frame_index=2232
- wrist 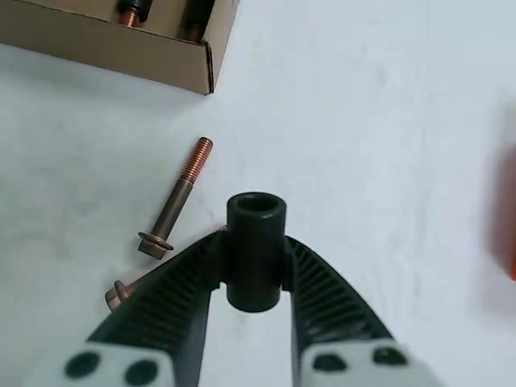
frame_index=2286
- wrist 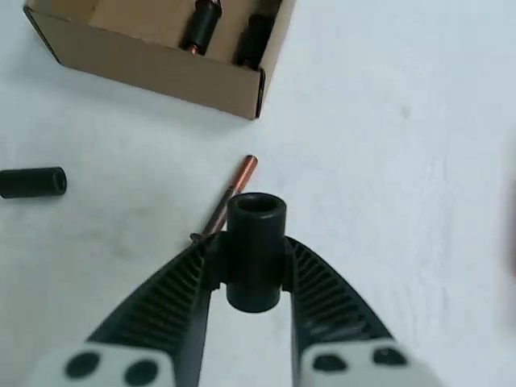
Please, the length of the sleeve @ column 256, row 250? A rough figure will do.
Best guess, 0.04 meters.
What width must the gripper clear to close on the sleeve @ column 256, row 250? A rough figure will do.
Around 0.02 meters across.
